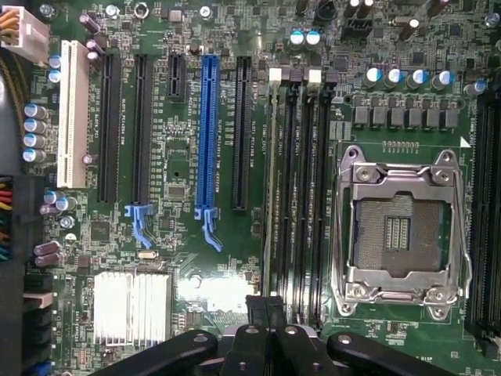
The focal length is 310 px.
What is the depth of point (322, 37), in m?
0.186
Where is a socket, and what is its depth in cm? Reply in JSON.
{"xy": [399, 227], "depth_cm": 18.3}
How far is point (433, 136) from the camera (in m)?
0.184
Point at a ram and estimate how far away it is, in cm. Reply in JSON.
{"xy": [271, 196], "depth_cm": 18.7}
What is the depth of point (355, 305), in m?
0.185
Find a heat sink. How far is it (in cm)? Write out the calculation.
Location: (131, 305)
Endpoints: (94, 309), (171, 309)
Size in pixels = 171 - 94 = 77 px
Real size: about 4.5 cm
Distance from the camera = focal length * real size / size in pixels = 310 * 4.5 / 77 = 18.1 cm
